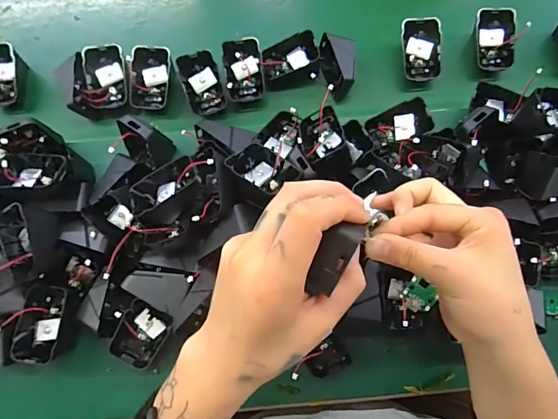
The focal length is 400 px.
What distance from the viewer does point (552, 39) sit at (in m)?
0.469

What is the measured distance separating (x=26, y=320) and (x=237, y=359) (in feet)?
0.926

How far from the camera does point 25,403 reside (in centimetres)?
41.7

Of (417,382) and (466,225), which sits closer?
(466,225)

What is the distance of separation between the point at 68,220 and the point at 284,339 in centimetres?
29.7

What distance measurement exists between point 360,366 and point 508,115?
1.004 ft

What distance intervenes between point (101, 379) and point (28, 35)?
1.431 ft

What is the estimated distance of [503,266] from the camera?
0.242 m

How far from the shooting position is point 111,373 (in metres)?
0.420

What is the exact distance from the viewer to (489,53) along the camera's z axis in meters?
0.459

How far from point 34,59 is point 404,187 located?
1.632 feet

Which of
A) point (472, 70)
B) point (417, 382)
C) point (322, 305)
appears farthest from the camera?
point (472, 70)

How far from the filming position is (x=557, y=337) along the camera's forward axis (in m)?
0.398

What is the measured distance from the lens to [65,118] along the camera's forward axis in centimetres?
50.2

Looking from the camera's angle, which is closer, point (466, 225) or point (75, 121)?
point (466, 225)

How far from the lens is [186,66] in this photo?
18.46 inches

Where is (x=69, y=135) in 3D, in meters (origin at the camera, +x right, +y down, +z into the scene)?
(-0.240, -0.086, 0.488)

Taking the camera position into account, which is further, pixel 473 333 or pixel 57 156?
pixel 57 156

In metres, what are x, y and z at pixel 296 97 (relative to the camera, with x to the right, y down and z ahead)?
(0.022, -0.133, 0.479)

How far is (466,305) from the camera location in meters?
0.237

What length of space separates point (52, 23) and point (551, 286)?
2.218ft

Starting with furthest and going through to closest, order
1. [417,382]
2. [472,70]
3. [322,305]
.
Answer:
1. [472,70]
2. [417,382]
3. [322,305]

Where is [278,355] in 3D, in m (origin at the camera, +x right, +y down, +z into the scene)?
(0.001, 0.082, 0.229)
